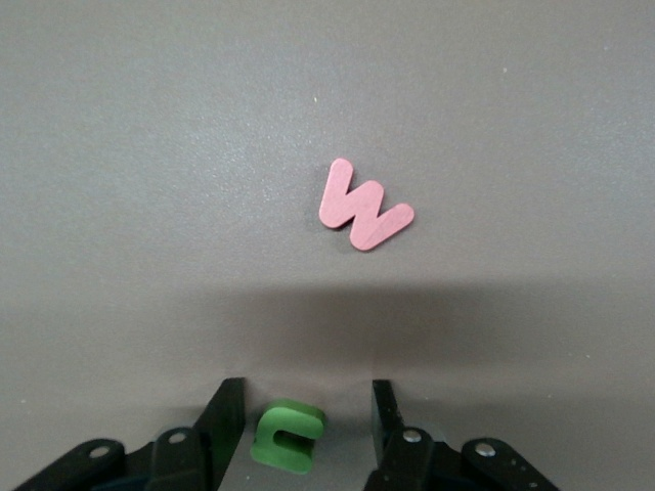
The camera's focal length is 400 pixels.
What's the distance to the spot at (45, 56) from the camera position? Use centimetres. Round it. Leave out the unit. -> 15
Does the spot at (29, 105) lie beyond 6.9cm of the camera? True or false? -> true
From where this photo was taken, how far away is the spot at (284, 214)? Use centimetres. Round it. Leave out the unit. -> 15
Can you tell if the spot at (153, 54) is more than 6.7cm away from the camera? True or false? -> true
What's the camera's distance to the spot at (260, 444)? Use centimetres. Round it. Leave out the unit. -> 15
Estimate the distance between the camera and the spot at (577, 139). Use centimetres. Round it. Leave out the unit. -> 15
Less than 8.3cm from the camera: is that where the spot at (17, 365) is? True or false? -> false
